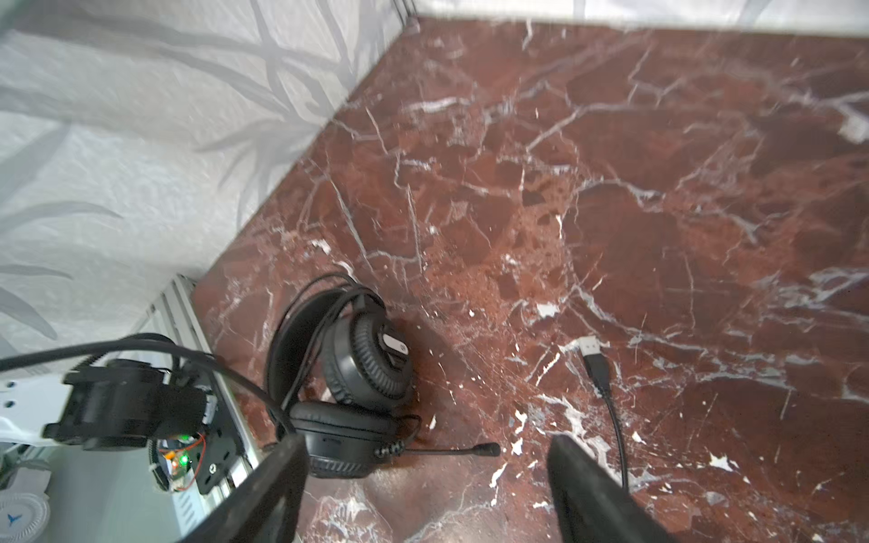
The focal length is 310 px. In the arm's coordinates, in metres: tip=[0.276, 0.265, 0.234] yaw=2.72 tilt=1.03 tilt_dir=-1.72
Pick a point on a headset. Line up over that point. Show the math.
Headset: at (339, 329)
Where the gripper would land: (522, 451)
Gap right in the image ≈ -0.137 m
Gap up in the image ≈ 0.096 m
Image right, in the arm's axes = (cos(yaw), sin(yaw)) = (cos(2.72), sin(2.72)) = (-0.912, 0.409)
Image up, in the arm's axes = (-sin(yaw), cos(yaw)) = (-0.409, -0.912)
Move = gap right × image right + gap up × image up = -0.137 × (-0.912, 0.409) + 0.096 × (-0.409, -0.912) = (0.086, -0.144) m
Goal = tip + move = (0.276, 0.265) + (0.086, -0.144) = (0.362, 0.121) m
Distance to move = √(0.086² + (-0.144)²) = 0.168 m
Lined up before moving (within 0.02 m)? 0.168 ≥ 0.02, so no
